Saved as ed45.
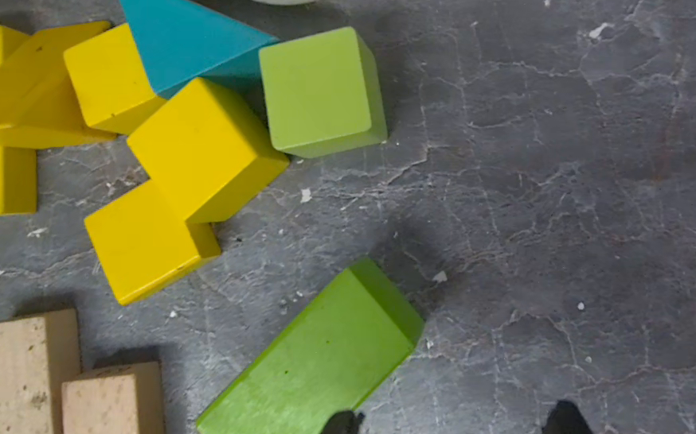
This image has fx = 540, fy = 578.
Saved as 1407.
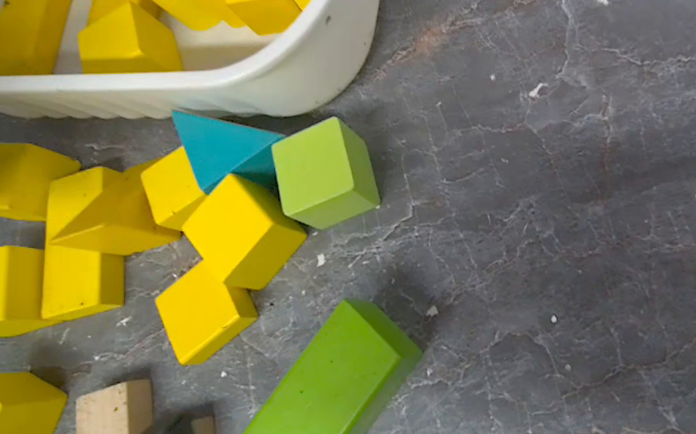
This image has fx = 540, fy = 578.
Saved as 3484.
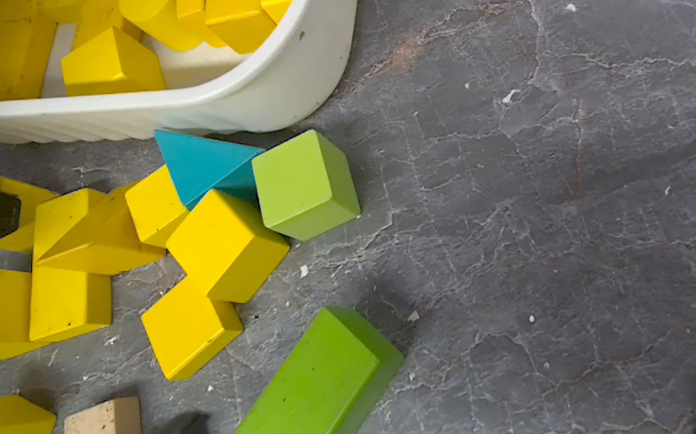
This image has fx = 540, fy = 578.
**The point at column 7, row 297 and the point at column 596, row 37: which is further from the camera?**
The point at column 7, row 297

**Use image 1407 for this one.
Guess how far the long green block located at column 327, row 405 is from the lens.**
195 mm

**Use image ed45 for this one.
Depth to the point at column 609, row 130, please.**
166 mm

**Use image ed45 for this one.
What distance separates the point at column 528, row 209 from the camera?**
173 mm

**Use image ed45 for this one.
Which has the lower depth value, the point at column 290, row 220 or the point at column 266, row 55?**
The point at column 266, row 55

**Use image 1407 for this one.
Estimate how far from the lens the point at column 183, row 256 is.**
267 mm

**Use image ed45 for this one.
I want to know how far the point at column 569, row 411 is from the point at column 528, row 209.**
91 mm

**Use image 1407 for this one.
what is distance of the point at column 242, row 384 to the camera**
243 mm

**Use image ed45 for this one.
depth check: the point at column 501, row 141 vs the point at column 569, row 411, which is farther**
The point at column 501, row 141

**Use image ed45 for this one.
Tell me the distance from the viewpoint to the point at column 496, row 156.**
175 mm

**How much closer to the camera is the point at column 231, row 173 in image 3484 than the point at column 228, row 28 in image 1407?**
45 mm

